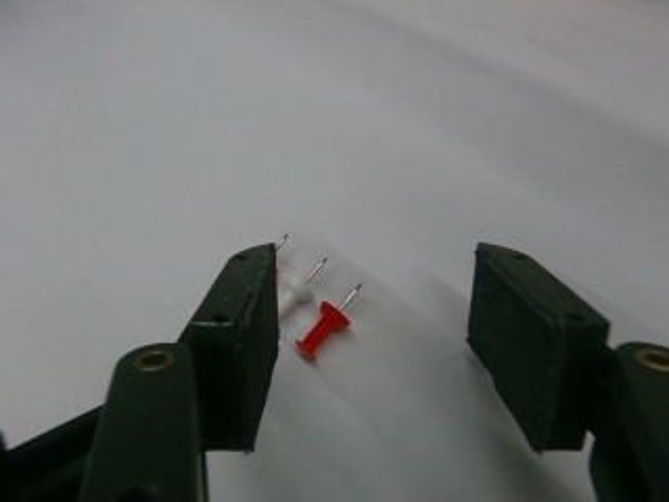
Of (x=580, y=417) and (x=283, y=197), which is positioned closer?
(x=580, y=417)

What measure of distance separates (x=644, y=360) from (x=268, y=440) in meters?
0.078

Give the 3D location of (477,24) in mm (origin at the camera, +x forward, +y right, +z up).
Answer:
(169, 54, 85)

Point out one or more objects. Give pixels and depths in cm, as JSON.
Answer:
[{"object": "white pin", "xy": [295, 293], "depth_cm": 12.2}, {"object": "red pin", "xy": [325, 327], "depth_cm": 11.5}]

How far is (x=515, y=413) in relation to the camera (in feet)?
0.264

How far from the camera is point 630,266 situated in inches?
4.52

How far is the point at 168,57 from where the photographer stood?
182 millimetres

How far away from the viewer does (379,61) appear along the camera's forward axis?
16.5 centimetres

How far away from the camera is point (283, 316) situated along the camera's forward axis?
120 mm

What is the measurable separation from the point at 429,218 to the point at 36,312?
0.381 ft

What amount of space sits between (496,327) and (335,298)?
0.156ft

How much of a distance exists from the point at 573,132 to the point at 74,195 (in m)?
0.162

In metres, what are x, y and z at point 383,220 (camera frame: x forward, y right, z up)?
(0.131, 0.014, 0.009)

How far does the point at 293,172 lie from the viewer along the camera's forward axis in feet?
0.472

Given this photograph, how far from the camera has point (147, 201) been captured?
146 millimetres

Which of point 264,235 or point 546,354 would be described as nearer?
point 546,354

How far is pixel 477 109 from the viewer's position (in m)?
0.148

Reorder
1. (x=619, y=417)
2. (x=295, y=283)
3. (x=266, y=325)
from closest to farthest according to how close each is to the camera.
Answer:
(x=619, y=417)
(x=266, y=325)
(x=295, y=283)
